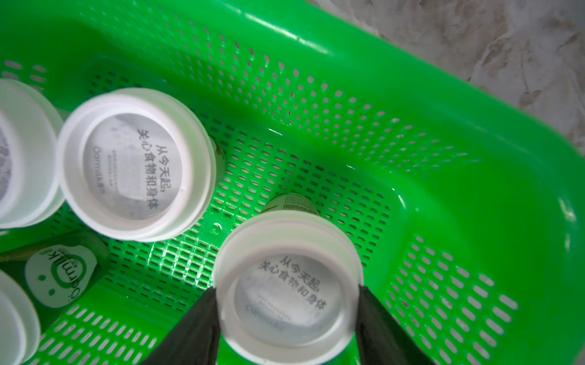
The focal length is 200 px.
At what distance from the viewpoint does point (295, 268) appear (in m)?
0.088

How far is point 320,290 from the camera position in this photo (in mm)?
89

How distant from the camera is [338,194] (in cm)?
17.9

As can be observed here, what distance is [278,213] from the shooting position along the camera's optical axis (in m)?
0.089

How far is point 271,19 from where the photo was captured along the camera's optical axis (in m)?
0.076

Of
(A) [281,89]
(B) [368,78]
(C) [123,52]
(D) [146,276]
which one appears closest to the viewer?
(B) [368,78]

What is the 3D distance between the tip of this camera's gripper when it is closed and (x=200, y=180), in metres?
0.067

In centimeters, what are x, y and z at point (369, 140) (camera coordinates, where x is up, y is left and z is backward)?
(2.4, -5.1, -13.0)

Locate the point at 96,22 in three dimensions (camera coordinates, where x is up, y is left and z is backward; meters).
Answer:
(0.095, 0.123, -0.130)

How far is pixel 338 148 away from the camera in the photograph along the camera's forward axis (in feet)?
0.528

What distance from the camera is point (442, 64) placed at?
0.170 m

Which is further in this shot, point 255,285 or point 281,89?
point 281,89

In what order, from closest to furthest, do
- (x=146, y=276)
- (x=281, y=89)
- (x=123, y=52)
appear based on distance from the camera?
(x=281, y=89), (x=123, y=52), (x=146, y=276)

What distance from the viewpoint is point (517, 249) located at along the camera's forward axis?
0.104 m

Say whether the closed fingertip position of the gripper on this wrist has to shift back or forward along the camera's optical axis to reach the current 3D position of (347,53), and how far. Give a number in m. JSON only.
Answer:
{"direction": "back", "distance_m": 0.018}

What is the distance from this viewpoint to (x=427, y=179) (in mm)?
139

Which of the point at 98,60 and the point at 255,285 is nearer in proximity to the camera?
the point at 255,285

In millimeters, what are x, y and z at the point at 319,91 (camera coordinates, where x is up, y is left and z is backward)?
(41, -15, -100)

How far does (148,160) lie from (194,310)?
0.068 m

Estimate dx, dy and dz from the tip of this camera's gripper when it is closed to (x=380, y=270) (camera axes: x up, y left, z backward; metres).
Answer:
(-0.024, -0.082, -0.089)

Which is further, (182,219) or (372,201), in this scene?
(372,201)

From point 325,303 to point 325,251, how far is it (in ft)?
0.085

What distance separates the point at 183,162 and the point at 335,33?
81 millimetres

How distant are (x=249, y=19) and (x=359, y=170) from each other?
0.130m

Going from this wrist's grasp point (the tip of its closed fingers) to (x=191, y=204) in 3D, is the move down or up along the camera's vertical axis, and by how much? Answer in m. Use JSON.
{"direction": "up", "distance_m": 0.040}

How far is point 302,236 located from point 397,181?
121 millimetres

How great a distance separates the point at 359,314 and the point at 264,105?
0.127 m
